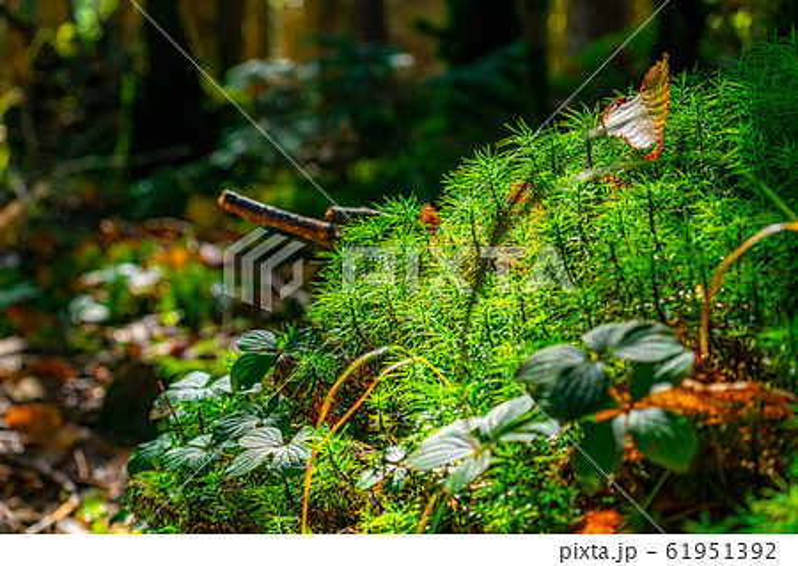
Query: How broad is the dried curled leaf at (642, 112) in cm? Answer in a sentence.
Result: To grasp the dried curled leaf at (642, 112), the gripper must open about 2.6 cm.
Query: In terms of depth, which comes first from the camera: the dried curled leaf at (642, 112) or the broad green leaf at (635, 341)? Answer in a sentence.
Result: Comparing how far the dried curled leaf at (642, 112) and the broad green leaf at (635, 341) are from the camera, the nearer is the broad green leaf.
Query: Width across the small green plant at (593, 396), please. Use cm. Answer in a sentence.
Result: In reality, the small green plant at (593, 396) is 6.8 cm wide.
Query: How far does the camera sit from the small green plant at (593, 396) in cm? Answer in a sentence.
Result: Along the camera's viewing axis, the small green plant at (593, 396) is 38.9 cm out.
